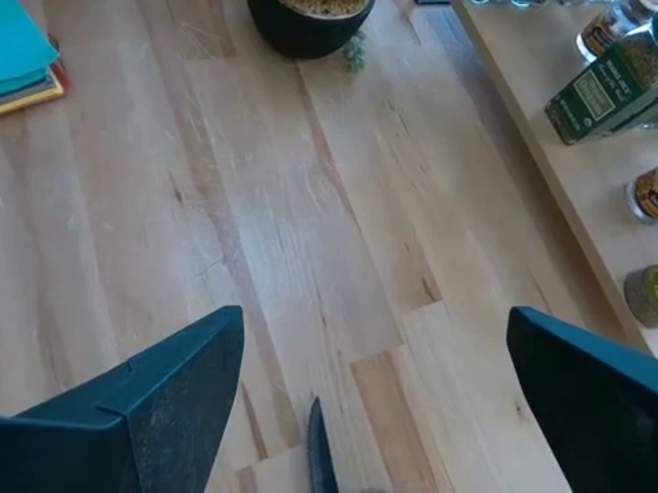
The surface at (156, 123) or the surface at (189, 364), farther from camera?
That would be the surface at (156, 123).
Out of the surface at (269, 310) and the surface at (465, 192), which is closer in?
I'd say the surface at (269, 310).
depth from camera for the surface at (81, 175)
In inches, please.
Approximately 11.2 inches.
